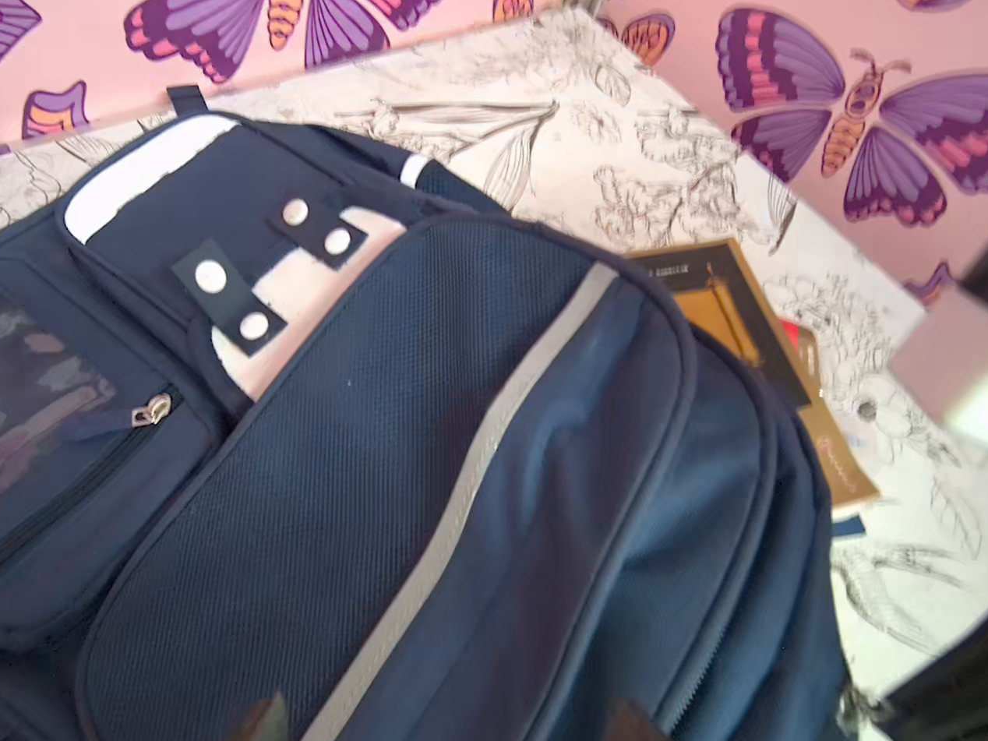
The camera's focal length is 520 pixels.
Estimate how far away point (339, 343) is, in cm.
24.2
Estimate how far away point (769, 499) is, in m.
0.165
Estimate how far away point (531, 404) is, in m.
0.198
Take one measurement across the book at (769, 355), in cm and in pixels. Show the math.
Real size ≈ 20.3 cm
Endpoints: (682, 246), (878, 492)
Size in the image = sqrt((878 - 682)^2 + (492 - 246)^2) = 315 px
